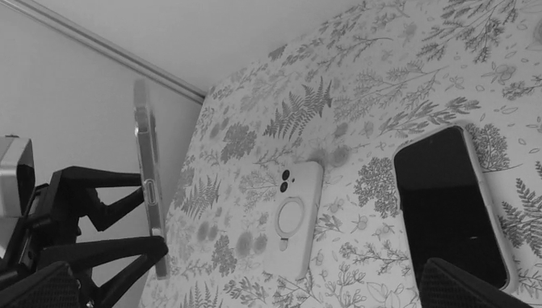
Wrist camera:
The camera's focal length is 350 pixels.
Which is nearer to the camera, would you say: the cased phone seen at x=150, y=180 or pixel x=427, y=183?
cased phone seen at x=150, y=180
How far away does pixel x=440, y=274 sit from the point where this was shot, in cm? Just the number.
8.8
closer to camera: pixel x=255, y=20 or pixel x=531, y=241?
pixel x=531, y=241
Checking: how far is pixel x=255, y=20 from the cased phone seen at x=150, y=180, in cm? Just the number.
49.0
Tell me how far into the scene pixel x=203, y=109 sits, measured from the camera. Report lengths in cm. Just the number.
89.2
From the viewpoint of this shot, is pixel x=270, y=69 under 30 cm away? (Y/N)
N
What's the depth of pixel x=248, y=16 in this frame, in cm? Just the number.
63.0
